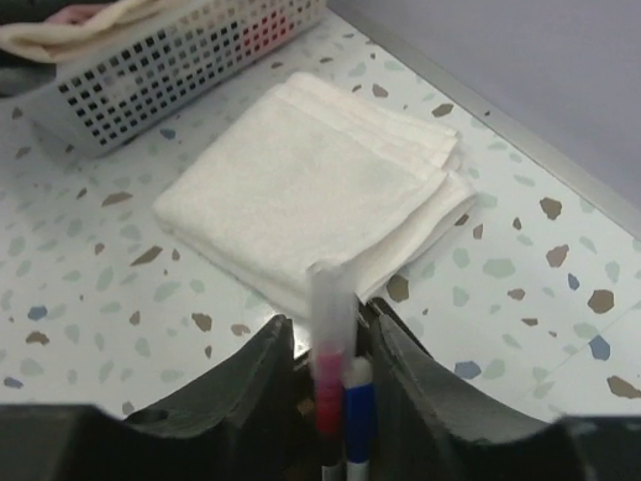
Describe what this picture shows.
A dark gripper is over a white speckled surface with a folded white cloth on it, and a pale perforated basket holding fabric sits at the upper left.
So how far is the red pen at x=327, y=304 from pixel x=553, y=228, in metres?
0.257 meters.
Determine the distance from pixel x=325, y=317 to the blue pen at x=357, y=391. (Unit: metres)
0.023 meters.
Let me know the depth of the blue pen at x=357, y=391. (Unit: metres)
0.138 meters.
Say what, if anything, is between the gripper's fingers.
A red and a blue pen-like object appear between the gripper's fingers.
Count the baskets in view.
There is one basket in view.
